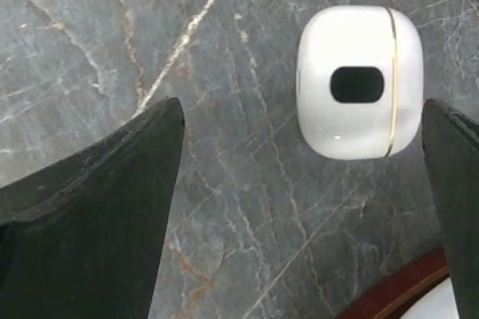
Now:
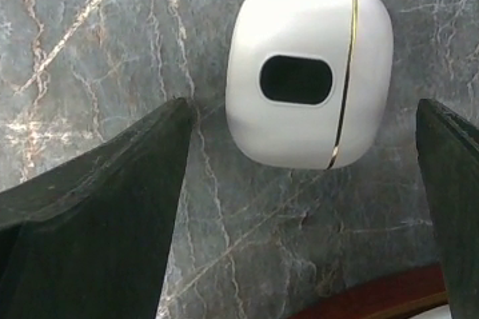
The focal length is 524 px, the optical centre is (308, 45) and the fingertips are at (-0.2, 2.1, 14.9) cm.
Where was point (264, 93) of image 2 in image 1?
[334, 97]
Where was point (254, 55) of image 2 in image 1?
[321, 70]
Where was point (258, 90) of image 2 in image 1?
[329, 96]
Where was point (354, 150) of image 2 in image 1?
[405, 136]
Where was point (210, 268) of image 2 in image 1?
[293, 261]
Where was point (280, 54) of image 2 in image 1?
[344, 65]
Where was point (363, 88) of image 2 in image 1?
[406, 86]
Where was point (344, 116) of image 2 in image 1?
[395, 110]
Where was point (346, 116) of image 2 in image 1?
[396, 110]
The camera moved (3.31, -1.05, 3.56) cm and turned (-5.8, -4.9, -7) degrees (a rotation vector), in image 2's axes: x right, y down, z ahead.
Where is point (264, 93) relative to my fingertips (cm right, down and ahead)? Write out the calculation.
Same point in image 1: (334, 97)
Lens distortion: small
Corrected for the turn = (334, 97) rotated by (5.8, 4.9, 7) degrees = (376, 50)
Shift in x = 376 − 264 = 112 px
Pixels from centre = 376 − 308 = 68 px
Depth = (focal length × move right − pixels from centre × move ahead) / shift = (524 × 3.31 − 68 × 3.56) / 112 = (1734.44 − 242.08) / 112 = 1492.36 / 112 = 13.3 cm
Right of the camera = (x − centre x) × depth / focal length = (264 − 308) × 13.3 / 524 = -1.1 cm
Down from the camera = (y − centre y) × depth / focal length = (93 − 45) × 13.3 / 524 = 1.2 cm
From the fingertips = (right, down, depth) − fingertips = (-1.1, 1.2, 13.3) − (-0.2, 2.1, 14.9) = (-0.9, -0.9, -1.6) cm
Between the fingers? maybe
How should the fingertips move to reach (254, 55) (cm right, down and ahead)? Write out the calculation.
Same point in image 1: (321, 70)
Lens distortion: small
Corrected for the turn = (321, 70) rotated by (5.8, 4.9, 7) degrees = (366, 21)
Shift in x = 366 − 254 = 112 px
Pixels from centre = 366 − 308 = 58 px
Depth = (focal length × move right − pixels from centre × move ahead) / shift = (524 × 3.31 − 58 × 3.56) / 112 = (1734.44 − 206.48) / 112 = 1527.96 / 112 = 13.6 cm
Right of the camera = (x − centre x) × depth / focal length = (254 − 308) × 13.6 / 524 = -1.4 cm
Down from the camera = (y − centre y) × depth / focal length = (55 − 45) × 13.6 / 524 = 0.3 cm
From the fingertips = (right, down, depth) − fingertips = (-1.4, 0.3, 13.6) − (-0.2, 2.1, 14.9) = (-1.2, -1.8, -1.3) cm
Between the fingers? no
